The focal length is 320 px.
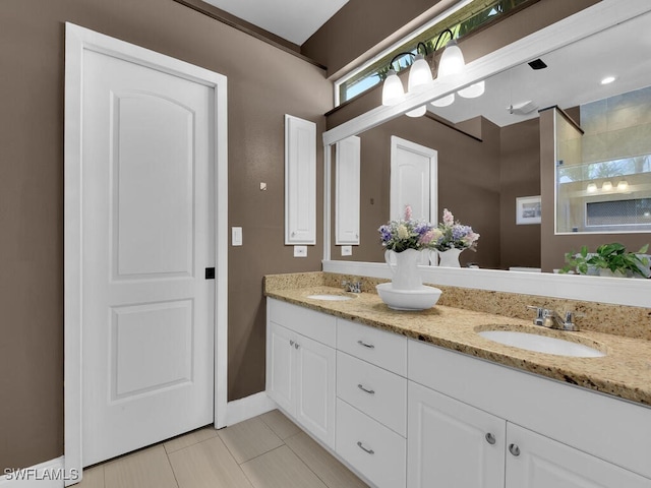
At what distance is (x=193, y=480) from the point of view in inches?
61.4

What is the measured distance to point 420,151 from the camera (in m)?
1.93

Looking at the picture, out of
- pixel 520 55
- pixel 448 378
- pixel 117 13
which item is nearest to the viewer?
pixel 448 378

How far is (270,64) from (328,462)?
8.35 ft

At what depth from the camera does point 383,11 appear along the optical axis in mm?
2033

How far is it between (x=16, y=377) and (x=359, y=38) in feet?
9.01

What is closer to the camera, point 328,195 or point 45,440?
point 45,440

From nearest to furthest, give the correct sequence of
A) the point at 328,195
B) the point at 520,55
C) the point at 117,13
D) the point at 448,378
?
the point at 448,378
the point at 520,55
the point at 117,13
the point at 328,195

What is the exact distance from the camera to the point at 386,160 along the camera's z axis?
2.16 m

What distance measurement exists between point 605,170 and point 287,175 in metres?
1.75

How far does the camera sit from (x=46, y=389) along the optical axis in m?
1.50

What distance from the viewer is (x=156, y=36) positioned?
179 cm

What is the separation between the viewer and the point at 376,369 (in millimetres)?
1339

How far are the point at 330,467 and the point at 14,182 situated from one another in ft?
6.76

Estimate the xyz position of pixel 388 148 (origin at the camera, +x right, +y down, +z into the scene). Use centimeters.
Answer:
(42, -64, 213)

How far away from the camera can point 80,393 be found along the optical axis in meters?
1.56

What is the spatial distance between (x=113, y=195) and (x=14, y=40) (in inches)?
30.2

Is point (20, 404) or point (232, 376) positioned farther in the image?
point (232, 376)

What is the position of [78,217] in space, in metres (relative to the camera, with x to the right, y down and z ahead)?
(-1.21, -0.13, 1.55)

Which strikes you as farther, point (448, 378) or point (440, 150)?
point (440, 150)

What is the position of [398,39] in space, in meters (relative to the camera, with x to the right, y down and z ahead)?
(0.47, -1.31, 2.02)

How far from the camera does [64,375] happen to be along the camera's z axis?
1.52m

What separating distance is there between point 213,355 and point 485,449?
160 centimetres
